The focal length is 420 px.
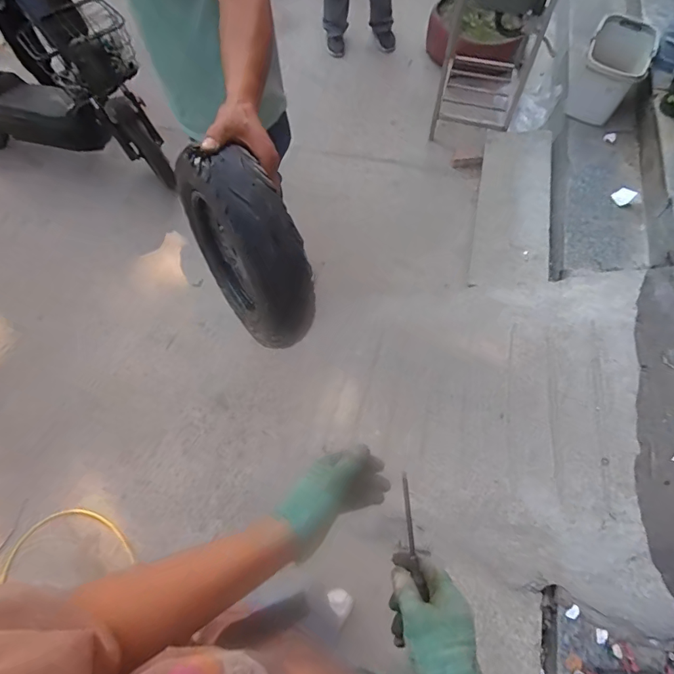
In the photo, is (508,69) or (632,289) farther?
(508,69)

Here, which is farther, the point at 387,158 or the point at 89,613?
the point at 387,158

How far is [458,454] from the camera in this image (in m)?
1.268

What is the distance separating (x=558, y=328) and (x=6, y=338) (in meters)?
1.985

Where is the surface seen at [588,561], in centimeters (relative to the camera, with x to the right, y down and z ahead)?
(65.2, 58.1, 104.9)

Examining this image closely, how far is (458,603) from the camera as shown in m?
0.408

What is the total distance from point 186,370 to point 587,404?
136.6 cm

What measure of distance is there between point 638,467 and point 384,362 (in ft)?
2.676

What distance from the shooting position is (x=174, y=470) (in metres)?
1.436

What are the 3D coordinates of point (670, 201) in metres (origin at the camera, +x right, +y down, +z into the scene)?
(1.133, -0.459, 1.391)

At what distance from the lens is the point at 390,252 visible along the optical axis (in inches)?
71.23

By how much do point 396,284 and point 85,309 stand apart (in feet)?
4.092

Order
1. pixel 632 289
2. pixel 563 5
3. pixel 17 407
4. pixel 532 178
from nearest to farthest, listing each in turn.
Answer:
pixel 632 289 → pixel 17 407 → pixel 532 178 → pixel 563 5

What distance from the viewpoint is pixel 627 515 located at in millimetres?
1048

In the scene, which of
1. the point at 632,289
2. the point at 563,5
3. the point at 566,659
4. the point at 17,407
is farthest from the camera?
the point at 563,5

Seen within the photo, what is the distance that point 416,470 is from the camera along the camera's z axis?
129.3 centimetres

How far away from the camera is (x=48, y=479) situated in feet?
4.660

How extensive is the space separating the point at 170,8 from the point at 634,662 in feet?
5.751

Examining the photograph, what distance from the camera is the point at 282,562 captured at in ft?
1.355

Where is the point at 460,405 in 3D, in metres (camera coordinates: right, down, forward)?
(0.397, 0.219, 1.322)

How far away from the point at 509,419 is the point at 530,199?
0.990 meters

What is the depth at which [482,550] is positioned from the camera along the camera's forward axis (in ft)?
3.789

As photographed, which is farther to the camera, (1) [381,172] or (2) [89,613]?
(1) [381,172]
